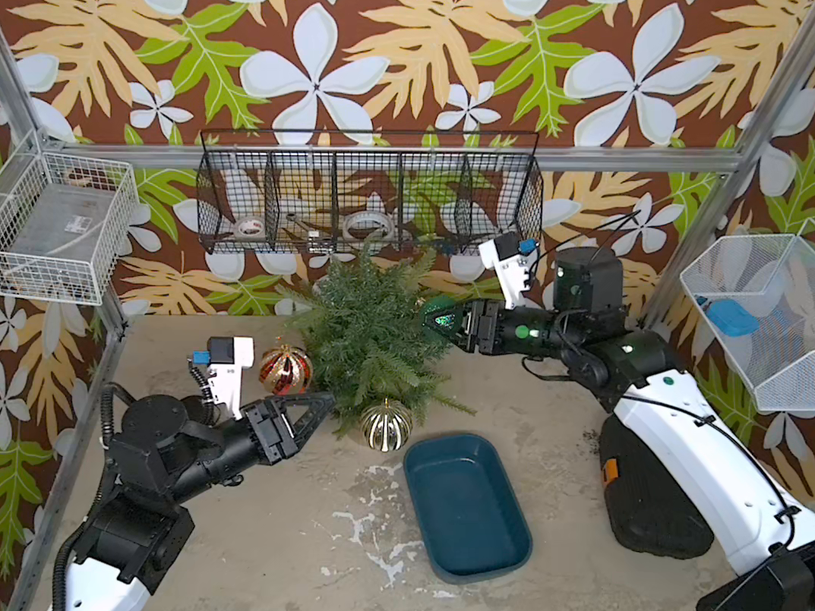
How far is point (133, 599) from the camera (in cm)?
48.1
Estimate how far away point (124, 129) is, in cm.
93.4
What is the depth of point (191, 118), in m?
0.915
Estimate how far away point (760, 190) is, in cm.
94.0
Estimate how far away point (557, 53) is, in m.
0.838
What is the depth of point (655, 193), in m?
1.031
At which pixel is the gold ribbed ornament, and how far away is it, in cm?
(386, 427), 75.4 cm
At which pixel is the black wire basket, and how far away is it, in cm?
(338, 190), 99.0 cm
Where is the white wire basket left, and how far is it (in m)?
(48, 222), 0.876 m
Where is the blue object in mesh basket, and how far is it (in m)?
(734, 318), 0.877 m
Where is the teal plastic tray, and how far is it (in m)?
(473, 524), 0.921 m
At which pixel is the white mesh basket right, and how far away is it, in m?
(805, 334), 0.831 m
